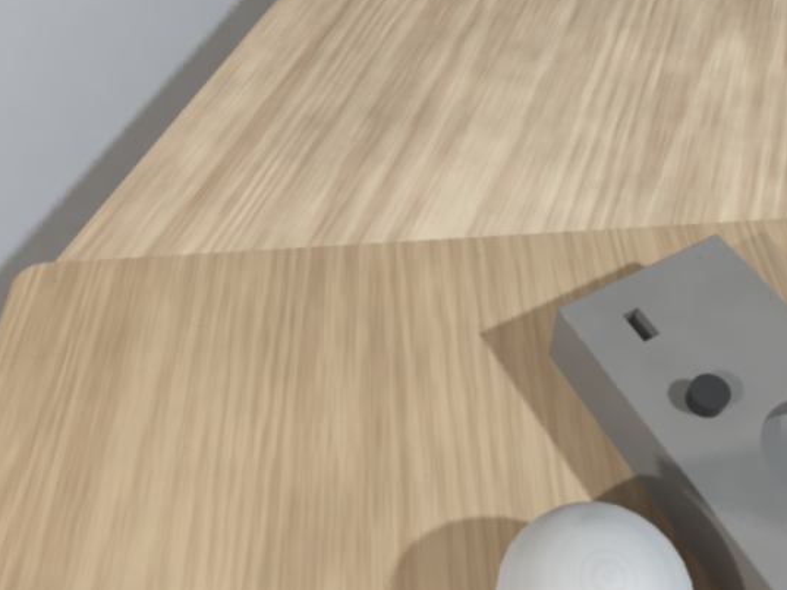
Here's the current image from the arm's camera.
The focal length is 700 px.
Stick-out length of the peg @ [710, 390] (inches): 0.3
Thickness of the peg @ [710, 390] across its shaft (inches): 0.6
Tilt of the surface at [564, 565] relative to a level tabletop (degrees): 23
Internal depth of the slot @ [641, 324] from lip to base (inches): 0.4
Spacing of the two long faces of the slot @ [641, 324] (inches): 0.3
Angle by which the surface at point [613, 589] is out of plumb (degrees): 81
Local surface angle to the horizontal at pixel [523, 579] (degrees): 50
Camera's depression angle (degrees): 54
